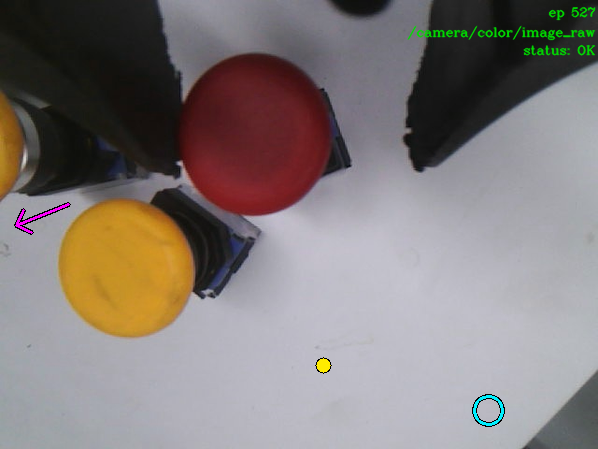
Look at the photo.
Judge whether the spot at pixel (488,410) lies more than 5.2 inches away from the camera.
Yes
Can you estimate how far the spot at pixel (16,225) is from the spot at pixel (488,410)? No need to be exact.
9 inches
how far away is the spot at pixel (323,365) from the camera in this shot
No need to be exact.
8 inches
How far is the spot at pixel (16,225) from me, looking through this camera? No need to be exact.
8 inches
